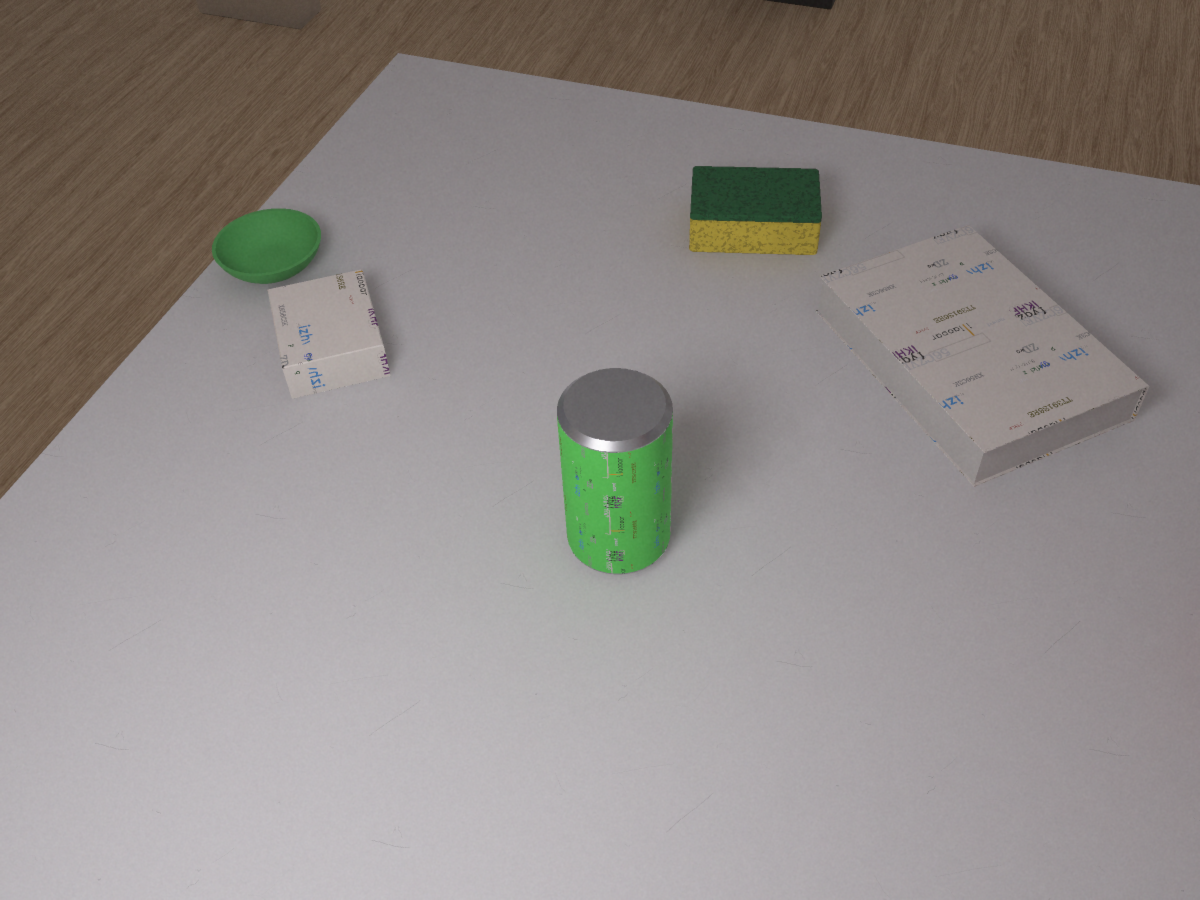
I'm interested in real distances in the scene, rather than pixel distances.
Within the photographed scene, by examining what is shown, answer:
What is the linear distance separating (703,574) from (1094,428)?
29.1cm

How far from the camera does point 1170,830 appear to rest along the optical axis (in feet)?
2.035

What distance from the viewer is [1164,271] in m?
0.919

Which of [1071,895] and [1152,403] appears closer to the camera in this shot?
[1071,895]

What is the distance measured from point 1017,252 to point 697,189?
25.8cm

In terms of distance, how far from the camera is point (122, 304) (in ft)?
6.286

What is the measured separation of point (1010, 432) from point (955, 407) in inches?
1.51

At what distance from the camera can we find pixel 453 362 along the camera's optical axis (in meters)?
0.875

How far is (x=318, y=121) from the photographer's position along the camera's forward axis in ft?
7.409

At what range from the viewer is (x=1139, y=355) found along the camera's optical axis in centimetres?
85.8

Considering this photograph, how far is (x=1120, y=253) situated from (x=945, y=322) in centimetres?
20.4

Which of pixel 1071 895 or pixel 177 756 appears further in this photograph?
pixel 177 756

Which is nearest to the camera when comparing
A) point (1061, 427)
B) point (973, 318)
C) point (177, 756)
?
point (177, 756)

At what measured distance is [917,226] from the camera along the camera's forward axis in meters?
0.966

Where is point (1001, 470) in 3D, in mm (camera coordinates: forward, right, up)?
(785, 266, -14)

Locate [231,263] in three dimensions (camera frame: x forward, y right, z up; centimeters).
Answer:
(94.5, -29.4, 14.9)

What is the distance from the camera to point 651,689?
68.6 cm
